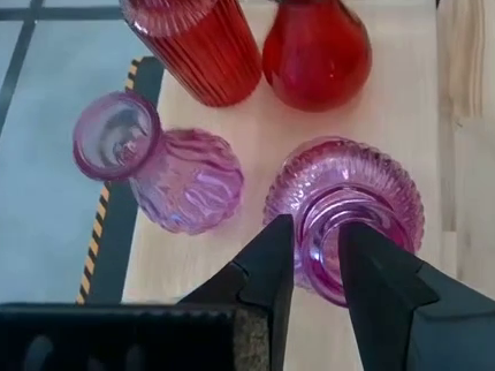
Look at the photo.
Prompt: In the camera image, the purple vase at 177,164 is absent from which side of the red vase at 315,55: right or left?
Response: right

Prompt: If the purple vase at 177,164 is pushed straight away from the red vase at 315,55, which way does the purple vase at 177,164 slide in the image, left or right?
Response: left

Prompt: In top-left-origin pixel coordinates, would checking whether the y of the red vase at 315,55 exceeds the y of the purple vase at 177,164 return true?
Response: no

